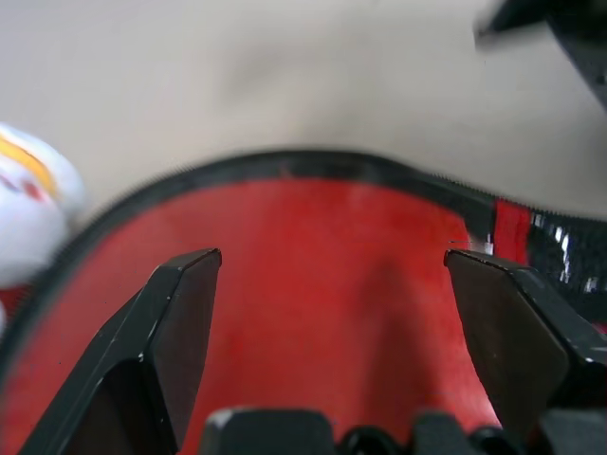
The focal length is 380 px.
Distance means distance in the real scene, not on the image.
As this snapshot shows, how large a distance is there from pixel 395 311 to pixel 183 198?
103 millimetres

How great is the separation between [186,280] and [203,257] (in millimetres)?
15

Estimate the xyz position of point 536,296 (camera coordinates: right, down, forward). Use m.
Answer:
(0.043, 0.012, 0.068)

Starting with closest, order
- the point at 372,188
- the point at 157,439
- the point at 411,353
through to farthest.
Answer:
the point at 157,439 → the point at 411,353 → the point at 372,188

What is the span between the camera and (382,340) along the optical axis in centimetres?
10.9

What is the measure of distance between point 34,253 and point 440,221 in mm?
160

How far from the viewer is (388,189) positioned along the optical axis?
0.485 ft

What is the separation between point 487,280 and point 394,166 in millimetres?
79

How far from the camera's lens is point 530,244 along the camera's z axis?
0.13 metres

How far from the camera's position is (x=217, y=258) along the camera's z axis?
9.4 centimetres

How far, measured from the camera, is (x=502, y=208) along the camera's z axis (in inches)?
5.56

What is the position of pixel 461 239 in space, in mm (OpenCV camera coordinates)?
(57, 3, 135)

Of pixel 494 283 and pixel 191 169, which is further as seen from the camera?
pixel 191 169

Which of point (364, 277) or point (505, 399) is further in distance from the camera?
point (364, 277)

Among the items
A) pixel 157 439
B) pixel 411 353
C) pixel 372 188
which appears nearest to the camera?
pixel 157 439

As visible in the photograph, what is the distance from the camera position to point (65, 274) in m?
0.15

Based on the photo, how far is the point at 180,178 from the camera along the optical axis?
0.558 feet

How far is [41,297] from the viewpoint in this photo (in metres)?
0.15

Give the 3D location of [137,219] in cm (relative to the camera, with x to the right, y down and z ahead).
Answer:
(-7.2, -0.5, 16.2)

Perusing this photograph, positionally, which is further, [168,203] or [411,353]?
[168,203]

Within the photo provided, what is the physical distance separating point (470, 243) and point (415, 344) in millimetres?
47

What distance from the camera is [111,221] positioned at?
16.4 cm
